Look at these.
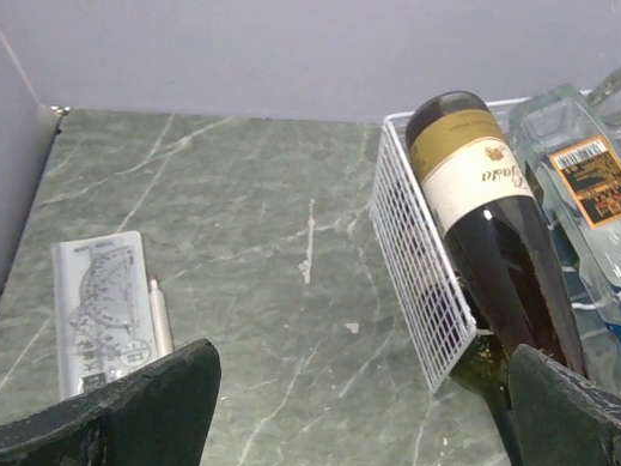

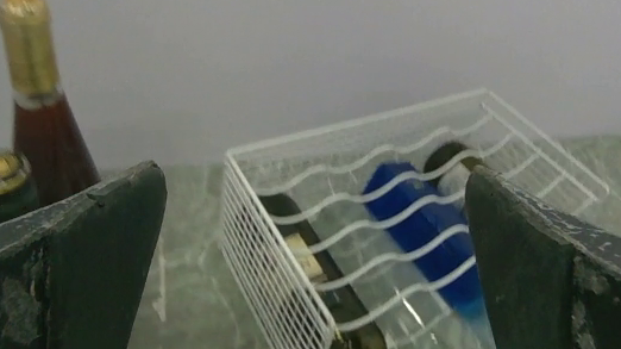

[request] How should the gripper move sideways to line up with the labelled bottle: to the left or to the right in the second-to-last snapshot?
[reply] Right
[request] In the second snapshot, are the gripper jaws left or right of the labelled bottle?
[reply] Right
